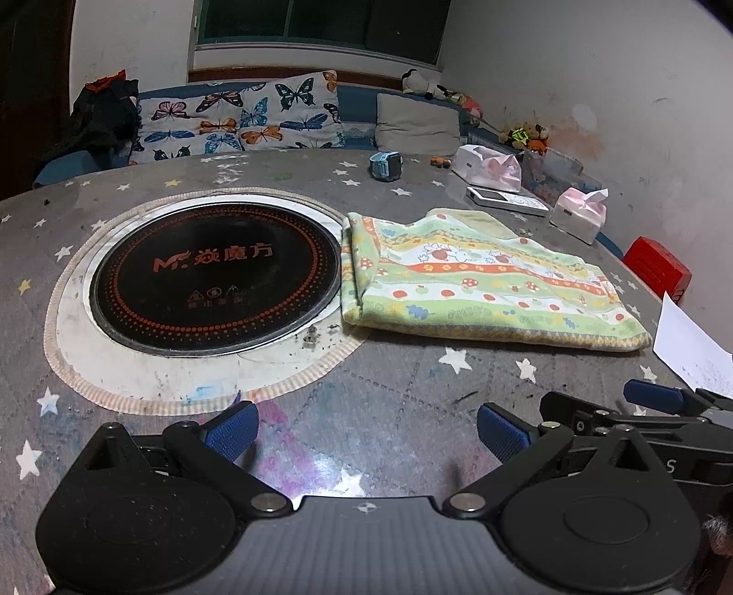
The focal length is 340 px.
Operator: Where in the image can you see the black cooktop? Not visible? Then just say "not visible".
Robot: 216,279
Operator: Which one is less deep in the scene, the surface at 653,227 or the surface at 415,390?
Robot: The surface at 415,390
